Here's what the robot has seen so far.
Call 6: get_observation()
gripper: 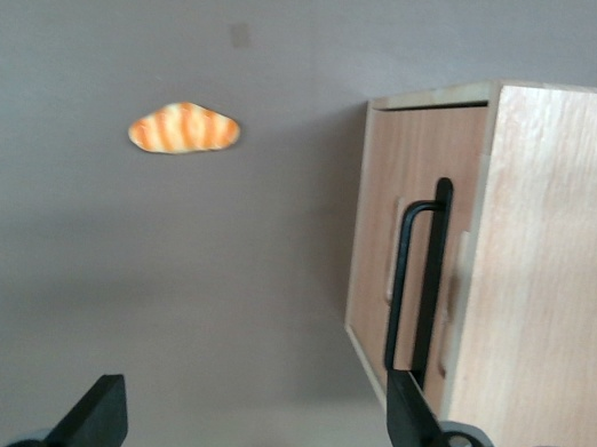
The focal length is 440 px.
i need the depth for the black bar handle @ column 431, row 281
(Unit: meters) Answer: around 0.385 meters
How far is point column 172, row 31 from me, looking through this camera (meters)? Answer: around 0.555 meters
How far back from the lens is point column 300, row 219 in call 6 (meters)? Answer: around 0.631 meters
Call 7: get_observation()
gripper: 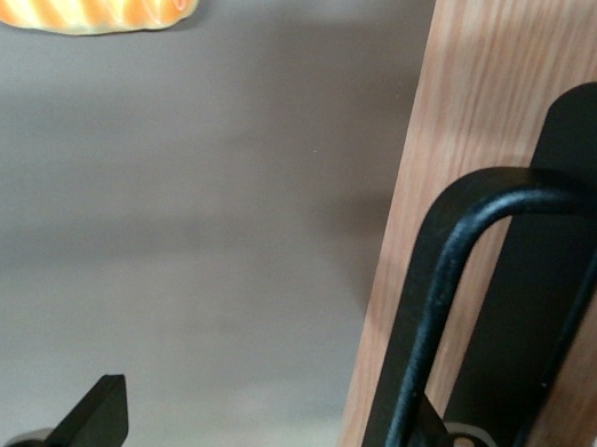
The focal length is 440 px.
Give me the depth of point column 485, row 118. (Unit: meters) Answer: around 0.178 meters
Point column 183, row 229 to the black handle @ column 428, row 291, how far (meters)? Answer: around 0.286 meters
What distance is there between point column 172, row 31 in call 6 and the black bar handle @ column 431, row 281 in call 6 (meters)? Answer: around 0.437 meters
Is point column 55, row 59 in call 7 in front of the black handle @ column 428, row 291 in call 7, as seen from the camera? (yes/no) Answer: no
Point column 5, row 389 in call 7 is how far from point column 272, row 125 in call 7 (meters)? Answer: around 0.348 meters
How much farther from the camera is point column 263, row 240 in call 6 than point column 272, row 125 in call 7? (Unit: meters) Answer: 0.284 meters
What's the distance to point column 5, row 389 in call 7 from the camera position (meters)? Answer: around 0.405 meters
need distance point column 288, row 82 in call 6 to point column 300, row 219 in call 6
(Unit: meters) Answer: around 0.188 meters
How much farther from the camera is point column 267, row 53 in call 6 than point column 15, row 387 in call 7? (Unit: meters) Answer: 0.169 meters
